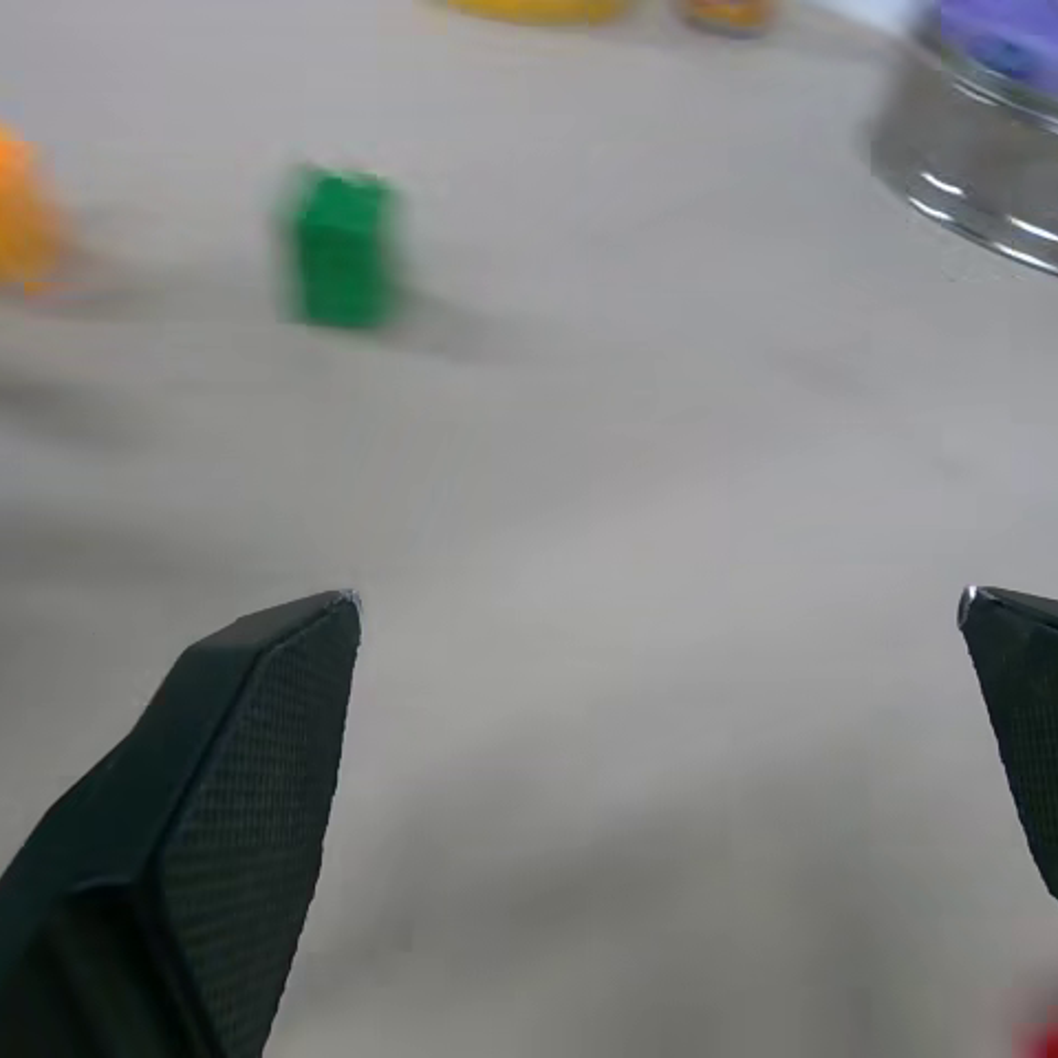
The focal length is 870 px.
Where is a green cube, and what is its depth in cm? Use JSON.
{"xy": [344, 250], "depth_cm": 25.9}
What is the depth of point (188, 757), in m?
0.063
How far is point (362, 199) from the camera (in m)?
0.262
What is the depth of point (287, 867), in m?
0.077
